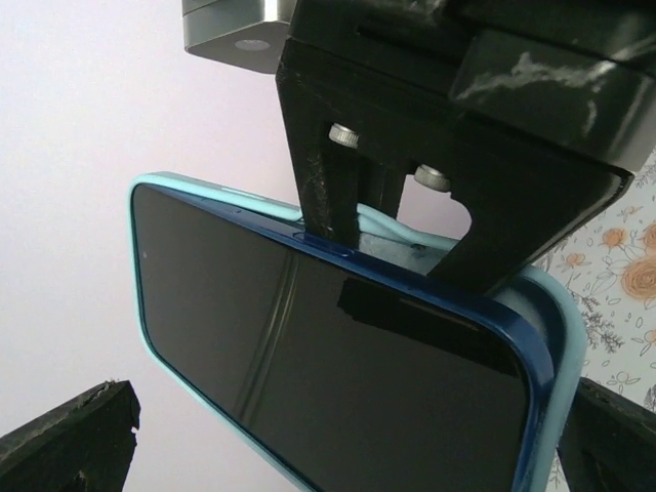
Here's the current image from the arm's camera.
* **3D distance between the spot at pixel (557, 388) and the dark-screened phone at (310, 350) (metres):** 0.054
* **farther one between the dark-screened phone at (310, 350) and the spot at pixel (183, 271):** spot at pixel (183, 271)
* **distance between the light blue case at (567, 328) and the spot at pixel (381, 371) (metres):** 0.037
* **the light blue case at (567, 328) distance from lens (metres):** 0.081
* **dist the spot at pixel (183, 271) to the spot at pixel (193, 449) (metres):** 0.366
